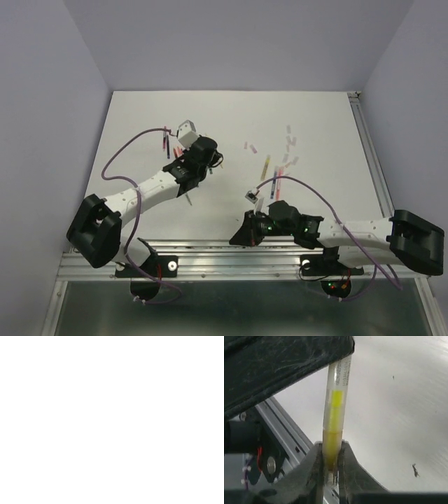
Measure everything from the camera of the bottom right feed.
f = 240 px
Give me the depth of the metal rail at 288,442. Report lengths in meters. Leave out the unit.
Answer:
0.390
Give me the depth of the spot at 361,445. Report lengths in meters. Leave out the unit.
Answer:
0.266
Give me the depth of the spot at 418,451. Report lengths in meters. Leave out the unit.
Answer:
0.211
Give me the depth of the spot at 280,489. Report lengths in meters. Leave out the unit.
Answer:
0.079
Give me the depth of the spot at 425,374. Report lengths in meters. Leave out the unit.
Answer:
0.207
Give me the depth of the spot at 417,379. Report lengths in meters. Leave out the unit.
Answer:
0.214
